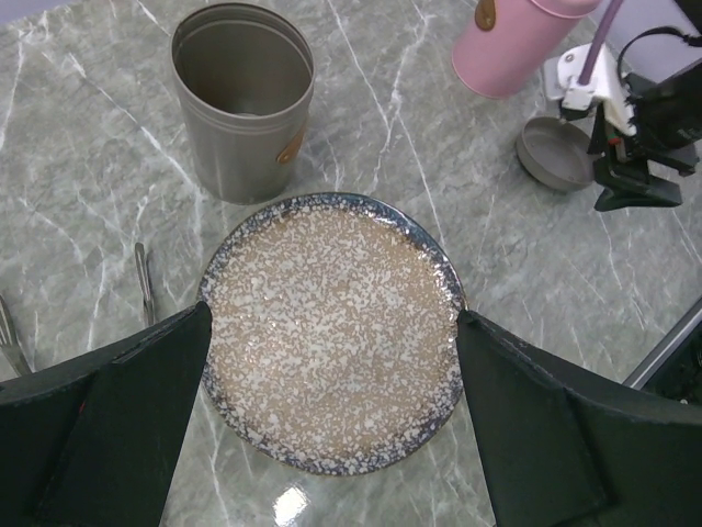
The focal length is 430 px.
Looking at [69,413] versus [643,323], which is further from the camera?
[643,323]

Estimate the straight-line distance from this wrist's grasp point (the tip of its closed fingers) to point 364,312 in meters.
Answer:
0.289

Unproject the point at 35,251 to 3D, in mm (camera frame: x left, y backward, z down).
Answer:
(288, -390, -13)

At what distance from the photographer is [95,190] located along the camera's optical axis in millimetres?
416

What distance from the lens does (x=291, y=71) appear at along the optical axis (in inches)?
14.54

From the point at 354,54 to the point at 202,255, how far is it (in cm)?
31.0

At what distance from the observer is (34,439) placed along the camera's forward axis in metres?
0.068

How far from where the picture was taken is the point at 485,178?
0.523 m

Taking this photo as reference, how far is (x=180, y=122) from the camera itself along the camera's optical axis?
0.453 metres

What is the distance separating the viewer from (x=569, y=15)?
1.417ft

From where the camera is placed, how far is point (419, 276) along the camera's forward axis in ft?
1.506

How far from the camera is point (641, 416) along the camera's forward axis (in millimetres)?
62

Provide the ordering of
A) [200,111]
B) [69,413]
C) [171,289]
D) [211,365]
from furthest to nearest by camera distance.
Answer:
[171,289] → [211,365] → [200,111] → [69,413]

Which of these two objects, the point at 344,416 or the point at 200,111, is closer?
the point at 200,111

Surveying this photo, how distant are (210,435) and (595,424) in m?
0.380

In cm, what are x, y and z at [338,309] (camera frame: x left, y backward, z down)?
(1.1, -43.1, 4.3)

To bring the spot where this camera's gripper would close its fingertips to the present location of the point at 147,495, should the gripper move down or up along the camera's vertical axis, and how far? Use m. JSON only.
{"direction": "down", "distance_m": 0.039}

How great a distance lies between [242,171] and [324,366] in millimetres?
195

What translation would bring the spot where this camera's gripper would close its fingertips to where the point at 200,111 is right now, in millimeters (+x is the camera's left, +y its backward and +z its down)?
(101, -156, -128)

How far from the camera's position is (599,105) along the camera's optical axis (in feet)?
1.129

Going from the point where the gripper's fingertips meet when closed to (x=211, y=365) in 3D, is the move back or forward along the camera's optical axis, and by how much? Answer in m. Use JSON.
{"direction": "forward", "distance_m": 0.234}

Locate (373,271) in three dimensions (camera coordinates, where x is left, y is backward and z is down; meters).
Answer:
(-0.025, -0.449, 0.006)

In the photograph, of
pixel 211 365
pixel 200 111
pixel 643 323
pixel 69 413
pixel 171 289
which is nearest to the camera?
pixel 69 413

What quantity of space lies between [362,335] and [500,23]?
369 millimetres

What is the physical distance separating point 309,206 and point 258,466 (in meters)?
0.252

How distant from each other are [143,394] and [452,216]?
43.9cm

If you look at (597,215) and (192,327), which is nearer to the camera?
(192,327)
